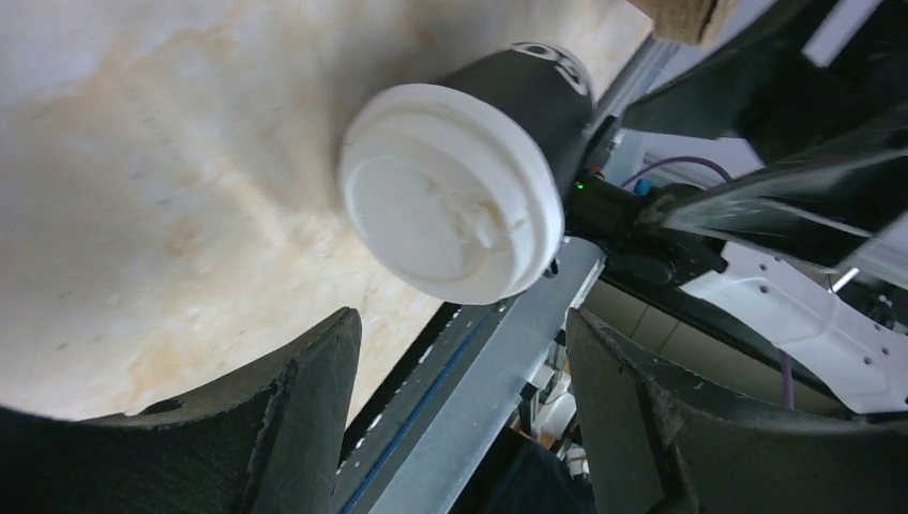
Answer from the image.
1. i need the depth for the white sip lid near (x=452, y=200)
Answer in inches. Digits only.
6.0
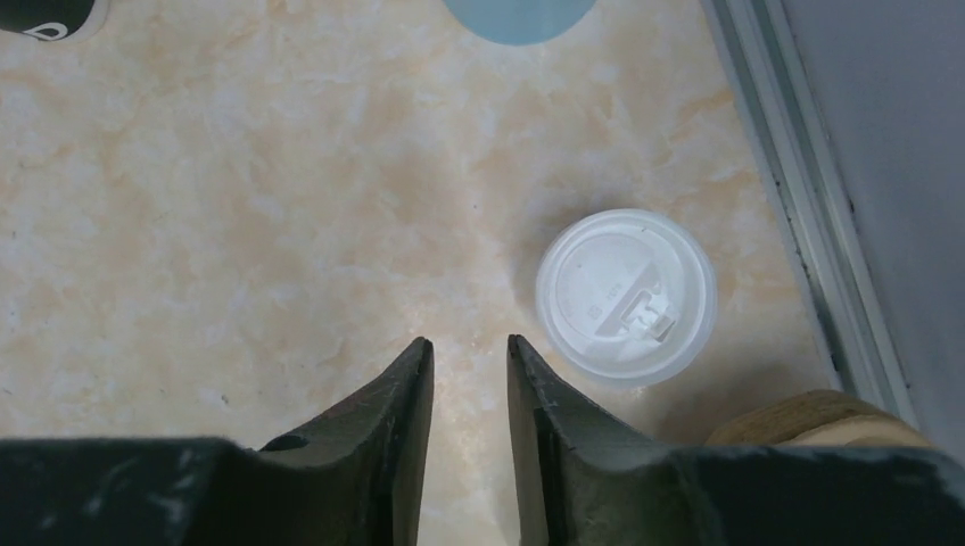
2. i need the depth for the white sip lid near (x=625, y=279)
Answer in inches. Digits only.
10.6
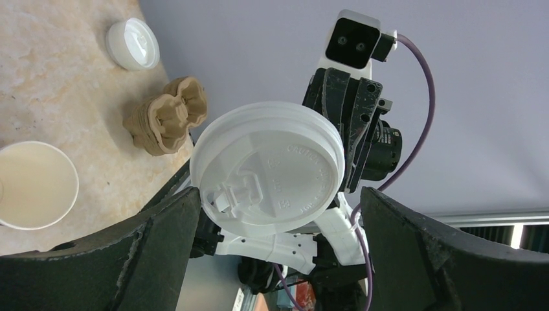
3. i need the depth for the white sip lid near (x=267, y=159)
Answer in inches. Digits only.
5.7
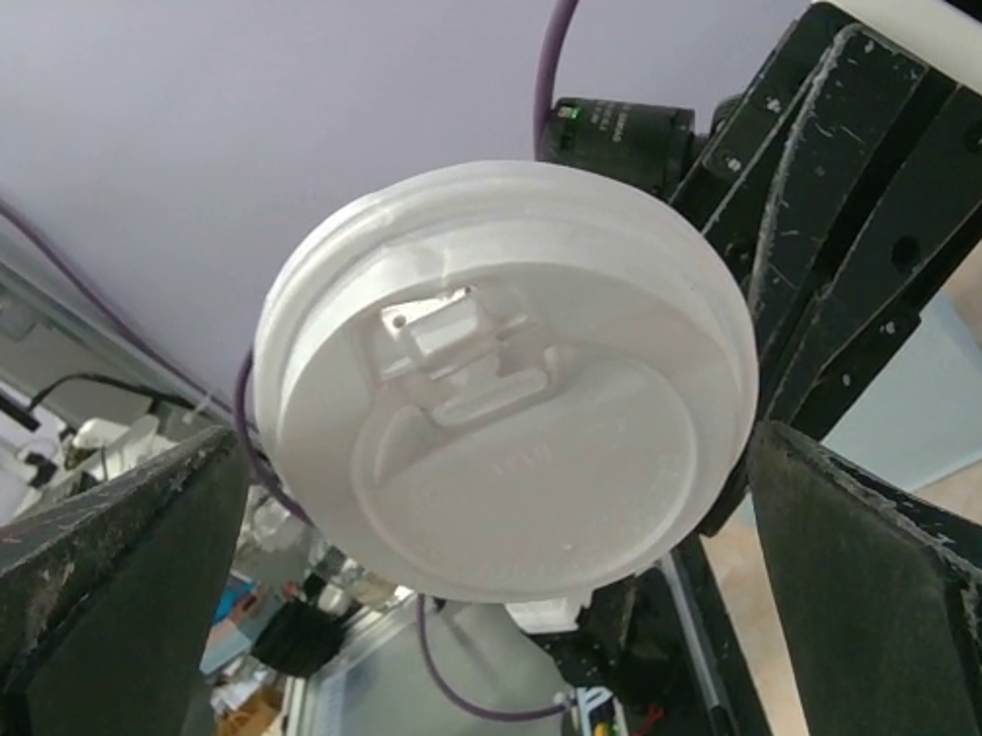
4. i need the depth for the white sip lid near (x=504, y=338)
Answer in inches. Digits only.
5.1
